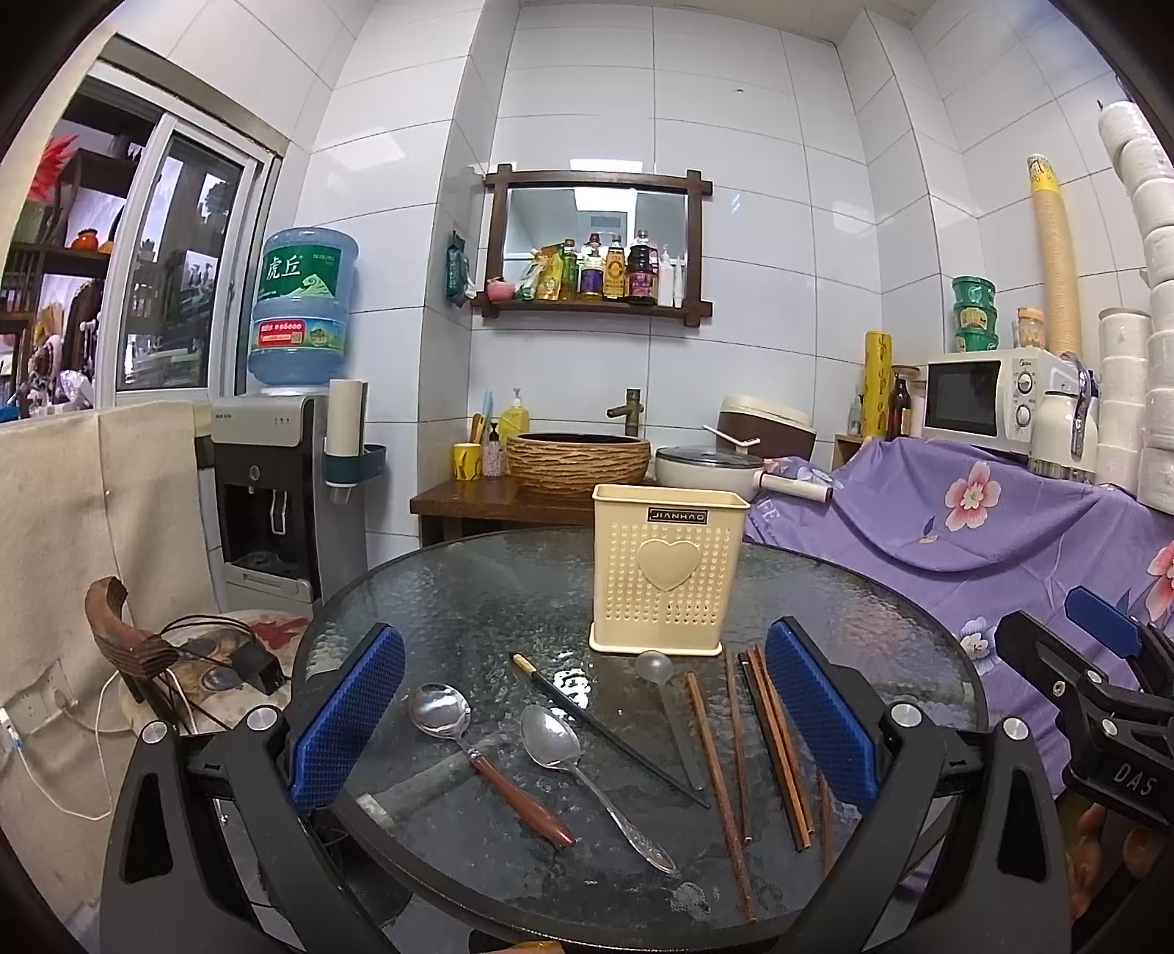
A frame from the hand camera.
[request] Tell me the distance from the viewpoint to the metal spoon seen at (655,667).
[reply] 0.377 m
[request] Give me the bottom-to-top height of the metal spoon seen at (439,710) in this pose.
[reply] 0.023 m
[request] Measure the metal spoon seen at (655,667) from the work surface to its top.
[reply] 0.016 m
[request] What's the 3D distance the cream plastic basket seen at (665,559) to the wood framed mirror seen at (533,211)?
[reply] 1.411 m
